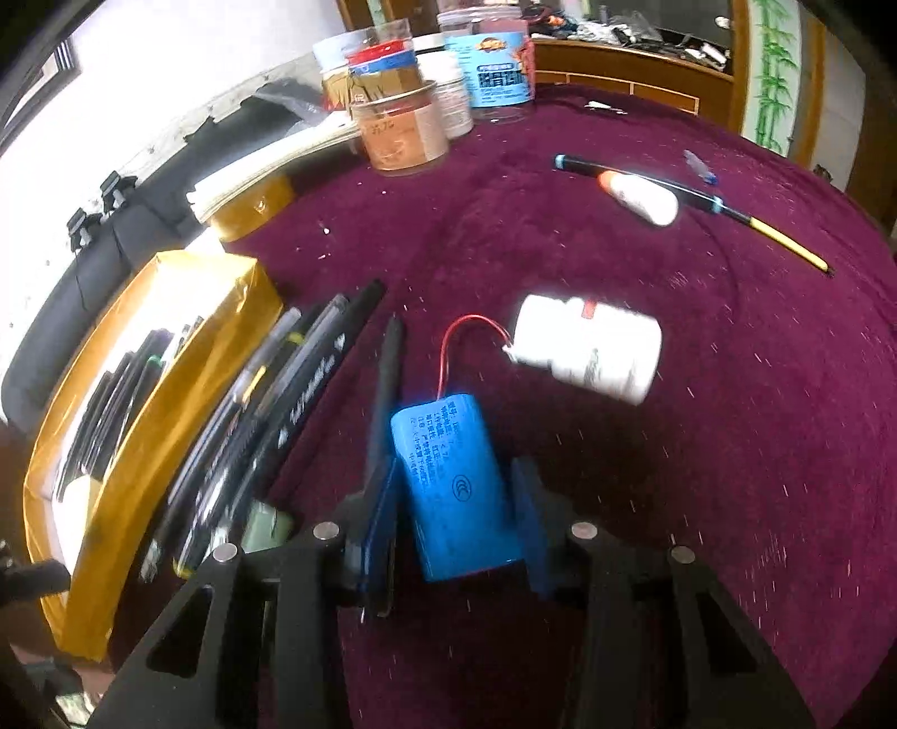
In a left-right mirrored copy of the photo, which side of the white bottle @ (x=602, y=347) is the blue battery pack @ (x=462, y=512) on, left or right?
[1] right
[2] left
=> 1
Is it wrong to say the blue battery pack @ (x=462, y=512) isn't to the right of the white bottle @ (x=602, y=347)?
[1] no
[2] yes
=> 1
